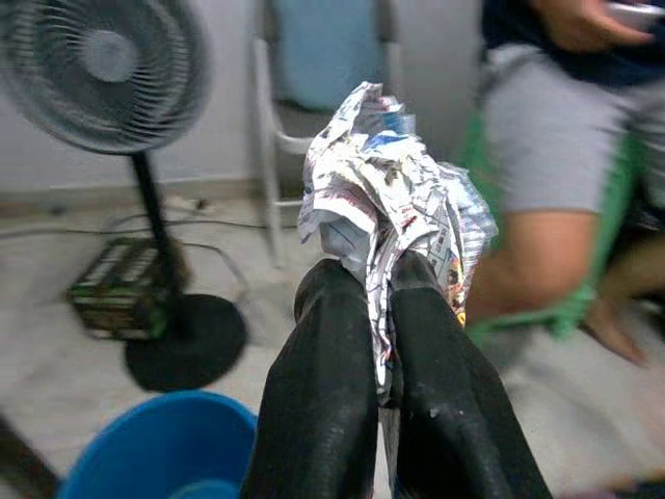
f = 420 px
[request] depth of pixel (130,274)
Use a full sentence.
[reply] The camera is separated from pixel (130,274) by 0.948 meters.
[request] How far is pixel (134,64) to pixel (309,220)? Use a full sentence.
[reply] The Euclidean distance from pixel (134,64) to pixel (309,220) measures 0.563 meters.
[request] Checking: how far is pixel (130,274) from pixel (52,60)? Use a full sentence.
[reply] Taking depth into account, pixel (130,274) and pixel (52,60) are 0.530 meters apart.
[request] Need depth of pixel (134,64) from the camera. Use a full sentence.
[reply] The range from the camera to pixel (134,64) is 0.538 meters.
